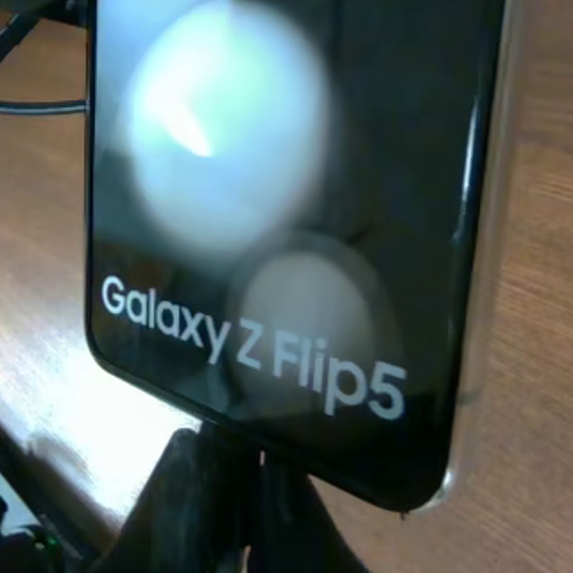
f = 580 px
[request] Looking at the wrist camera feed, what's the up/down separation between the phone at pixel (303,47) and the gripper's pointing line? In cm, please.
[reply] Nudge it 6.4cm up.
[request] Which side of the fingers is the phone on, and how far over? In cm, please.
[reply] 0.8cm to the right.
